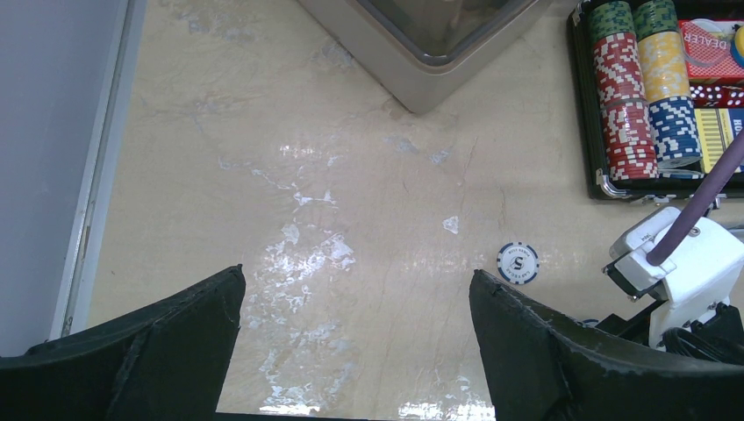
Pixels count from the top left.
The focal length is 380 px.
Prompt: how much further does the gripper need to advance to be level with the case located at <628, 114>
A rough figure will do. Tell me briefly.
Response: About 21 cm.

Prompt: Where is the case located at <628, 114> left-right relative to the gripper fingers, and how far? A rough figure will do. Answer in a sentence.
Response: My estimate is 24 cm to the right.

